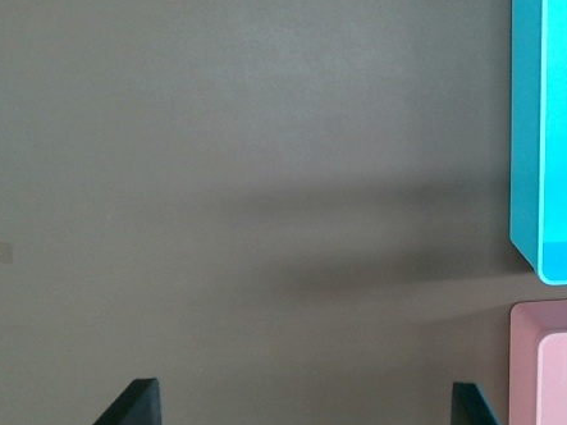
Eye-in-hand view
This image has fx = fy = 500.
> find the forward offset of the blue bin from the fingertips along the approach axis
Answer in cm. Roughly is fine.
31
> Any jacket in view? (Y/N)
N
